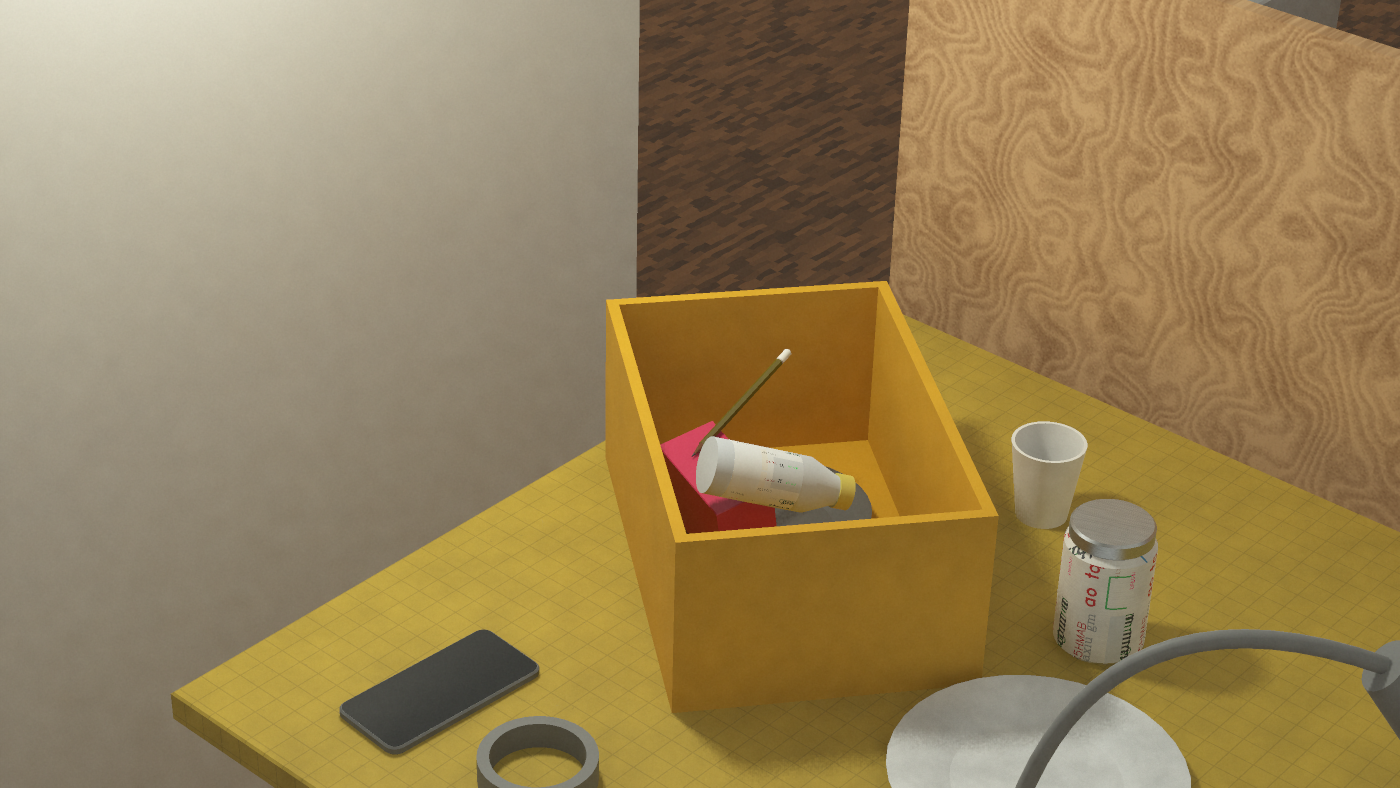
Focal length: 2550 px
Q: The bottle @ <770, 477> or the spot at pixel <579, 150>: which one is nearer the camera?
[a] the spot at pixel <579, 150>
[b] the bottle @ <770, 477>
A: b
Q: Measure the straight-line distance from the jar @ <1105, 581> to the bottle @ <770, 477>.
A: 0.3 m
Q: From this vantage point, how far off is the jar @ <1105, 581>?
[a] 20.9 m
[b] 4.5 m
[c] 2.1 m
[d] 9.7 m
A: c
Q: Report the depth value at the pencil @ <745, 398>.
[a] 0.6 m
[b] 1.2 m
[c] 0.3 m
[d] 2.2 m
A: d
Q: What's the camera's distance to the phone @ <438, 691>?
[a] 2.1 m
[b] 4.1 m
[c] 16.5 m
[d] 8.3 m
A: a
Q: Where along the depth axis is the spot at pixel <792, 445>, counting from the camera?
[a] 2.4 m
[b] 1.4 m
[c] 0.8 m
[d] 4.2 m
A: a
